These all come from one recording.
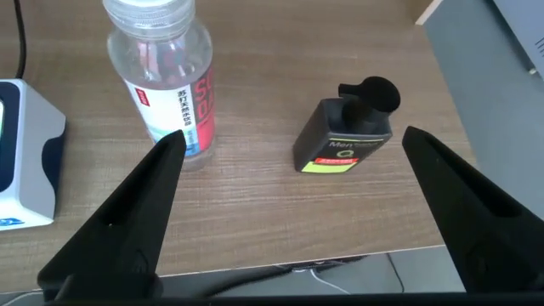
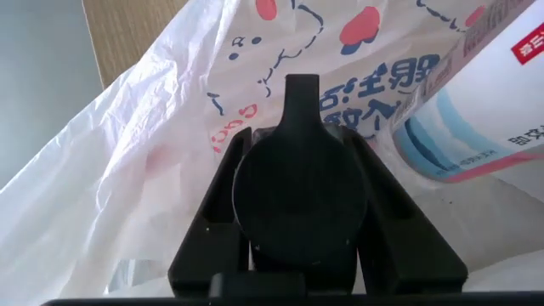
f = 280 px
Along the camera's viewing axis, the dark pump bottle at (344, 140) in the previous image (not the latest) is 243 millimetres out.
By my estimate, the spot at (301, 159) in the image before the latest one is 304 millimetres from the camera.
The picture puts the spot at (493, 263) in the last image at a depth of 176 millimetres.
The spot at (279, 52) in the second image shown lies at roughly 137 millimetres from the camera.
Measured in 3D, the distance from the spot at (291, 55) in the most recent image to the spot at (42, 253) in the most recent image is 138 millimetres.
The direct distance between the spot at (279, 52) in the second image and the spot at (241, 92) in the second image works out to 28 millimetres.
